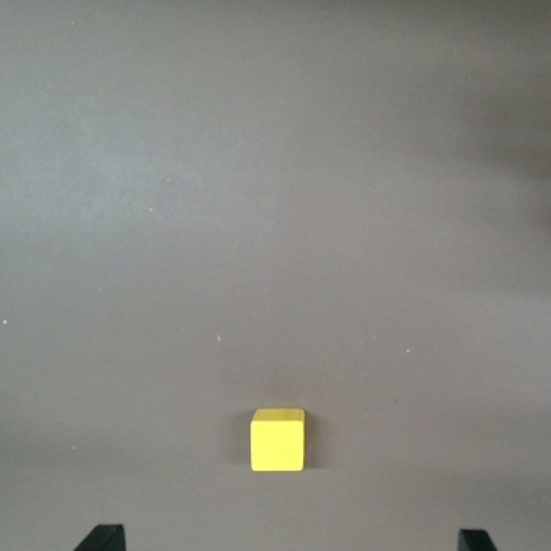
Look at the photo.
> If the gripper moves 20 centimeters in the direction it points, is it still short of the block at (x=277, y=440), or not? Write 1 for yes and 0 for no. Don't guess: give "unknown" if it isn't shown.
1
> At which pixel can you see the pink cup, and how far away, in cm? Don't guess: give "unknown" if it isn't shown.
unknown
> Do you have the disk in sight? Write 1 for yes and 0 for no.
0
